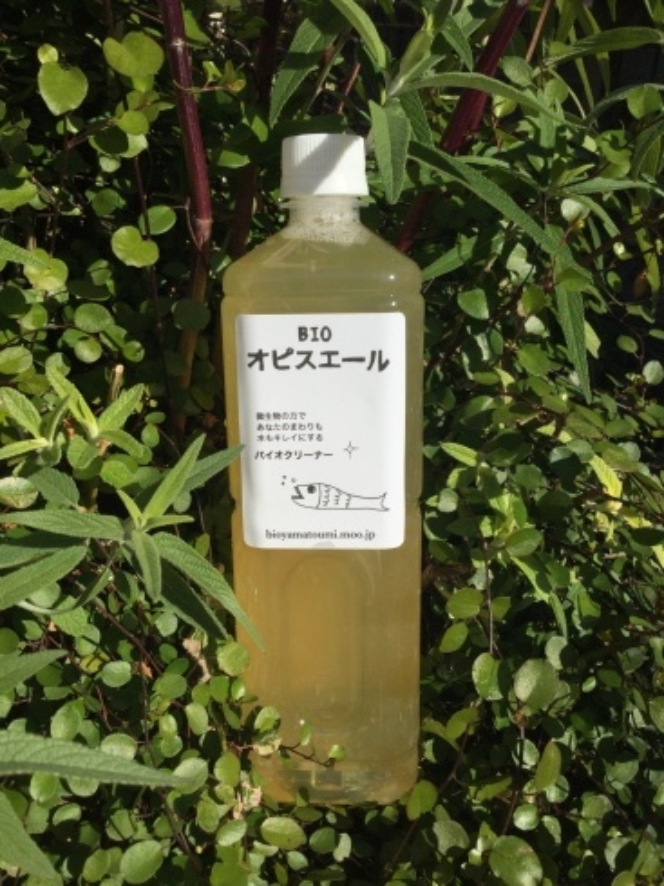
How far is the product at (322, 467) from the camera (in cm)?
31.7
